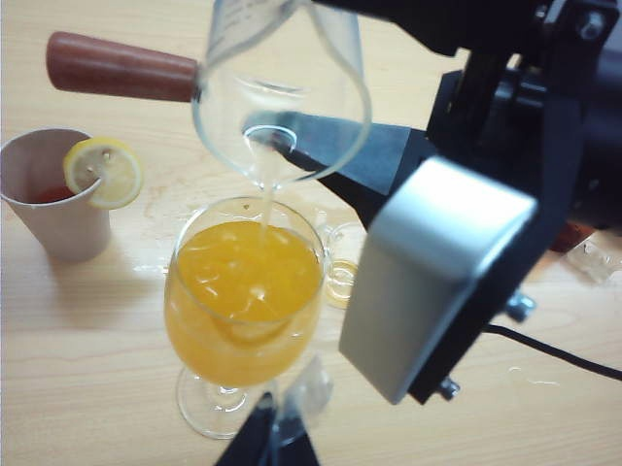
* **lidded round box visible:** no
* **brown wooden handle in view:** yes
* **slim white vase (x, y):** no slim white vase visible
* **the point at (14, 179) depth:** 33 centimeters
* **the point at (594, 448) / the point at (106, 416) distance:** 40 centimeters
